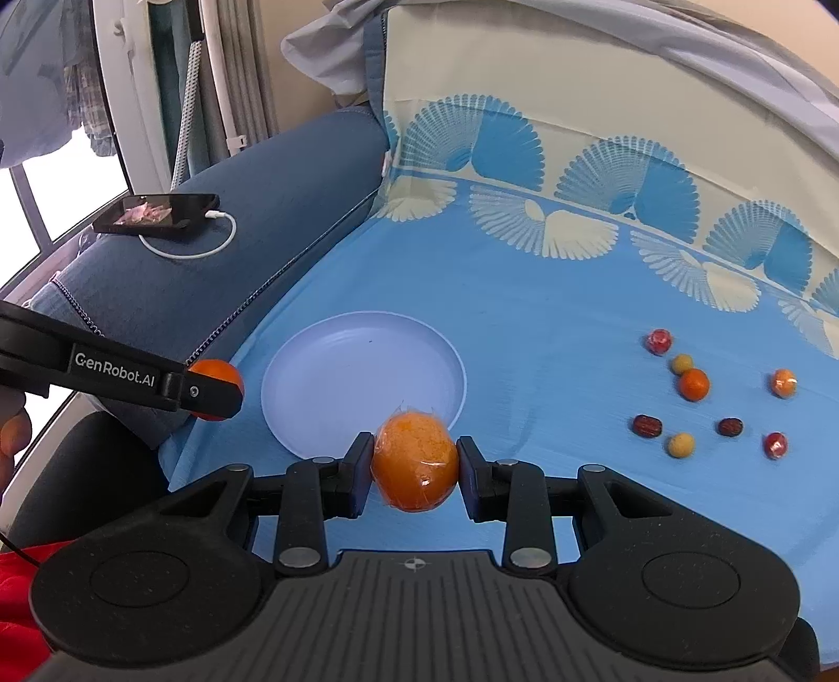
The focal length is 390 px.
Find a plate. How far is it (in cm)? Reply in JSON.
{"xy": [351, 370], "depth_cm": 40.7}
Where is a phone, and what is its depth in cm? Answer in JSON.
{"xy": [164, 216], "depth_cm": 33.7}
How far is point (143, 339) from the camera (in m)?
0.30
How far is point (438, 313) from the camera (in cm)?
47.8
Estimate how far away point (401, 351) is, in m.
0.42
